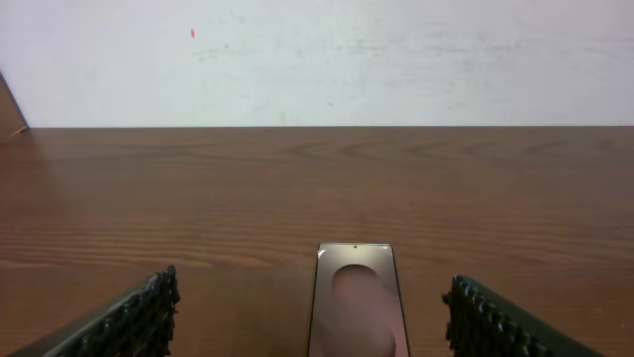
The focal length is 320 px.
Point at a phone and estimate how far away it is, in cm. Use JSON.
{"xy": [358, 316], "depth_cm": 27.2}
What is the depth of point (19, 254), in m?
0.33
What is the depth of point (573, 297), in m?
0.29
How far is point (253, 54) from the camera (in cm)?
54.4
